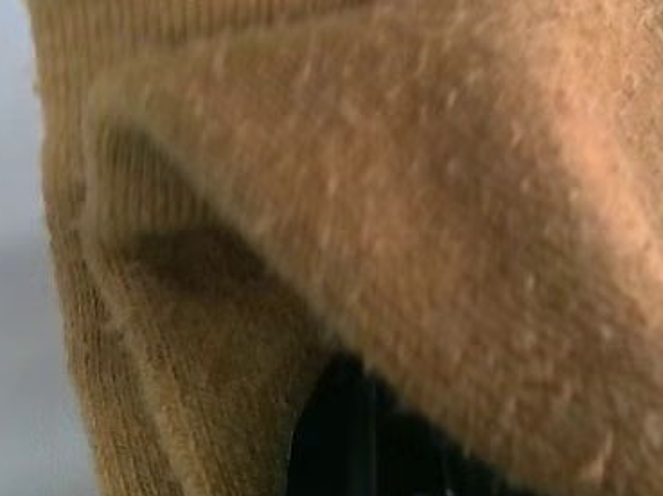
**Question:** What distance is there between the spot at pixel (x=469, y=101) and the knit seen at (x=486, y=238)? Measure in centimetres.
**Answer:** 1.1 cm

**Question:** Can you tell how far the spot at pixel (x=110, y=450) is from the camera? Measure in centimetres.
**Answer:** 8.1 cm

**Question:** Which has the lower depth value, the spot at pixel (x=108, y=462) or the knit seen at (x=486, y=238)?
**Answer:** the knit seen at (x=486, y=238)

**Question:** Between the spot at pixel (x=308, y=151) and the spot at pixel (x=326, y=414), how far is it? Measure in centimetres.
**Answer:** 2.4 cm

